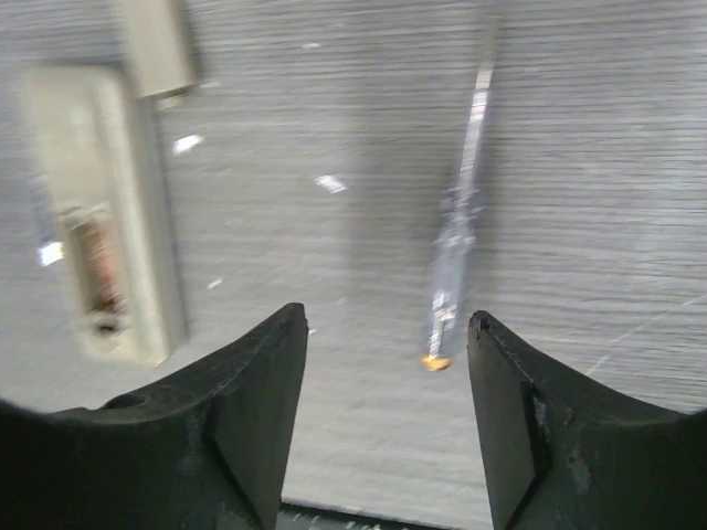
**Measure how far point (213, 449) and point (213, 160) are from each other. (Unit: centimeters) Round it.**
Roughly 15 cm.

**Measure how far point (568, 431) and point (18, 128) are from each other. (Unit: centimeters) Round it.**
Roughly 26 cm.

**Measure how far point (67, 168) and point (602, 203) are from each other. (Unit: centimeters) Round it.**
Roughly 21 cm.

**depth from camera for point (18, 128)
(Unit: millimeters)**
The depth is 228 mm.

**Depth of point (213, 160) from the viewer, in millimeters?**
205 mm from the camera.

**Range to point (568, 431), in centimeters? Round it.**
I'd say 6 cm.

